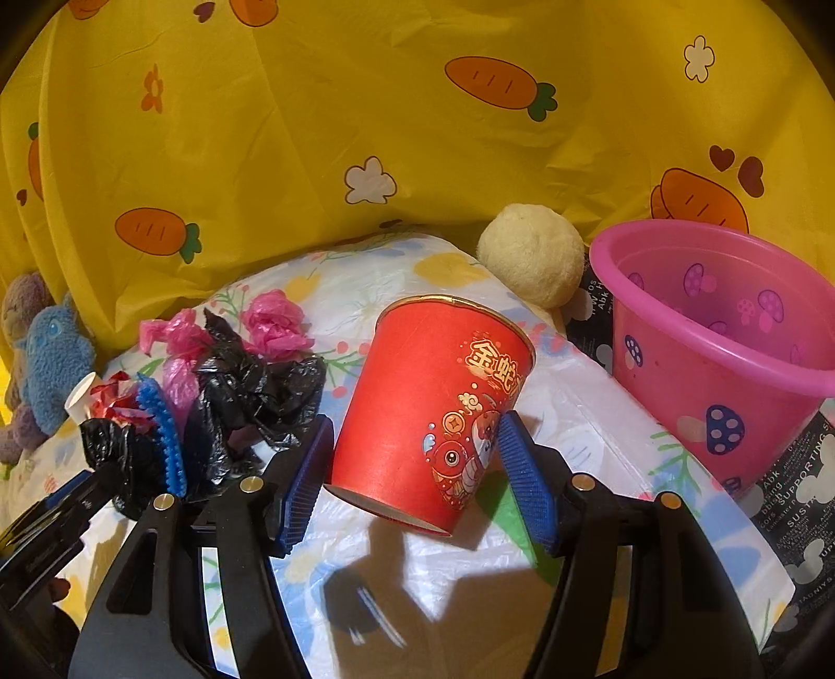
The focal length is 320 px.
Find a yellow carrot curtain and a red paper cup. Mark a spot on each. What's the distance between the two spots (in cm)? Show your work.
Yellow carrot curtain: at (365, 105), depth ≈ 30.6 cm
Red paper cup: at (428, 396), depth ≈ 10.8 cm
Offset across the image ≈ 30.8 cm
Depth offset = 30.6 - 10.8 = 19.8 cm
Straight-line distance = √(offset across the image² + depth offset²) = √(30.8² + 19.8²) = 36.6 cm
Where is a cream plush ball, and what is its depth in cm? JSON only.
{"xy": [532, 250], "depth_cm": 34.1}
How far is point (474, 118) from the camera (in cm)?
38.1
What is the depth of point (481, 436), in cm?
10.7
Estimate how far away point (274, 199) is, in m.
0.34
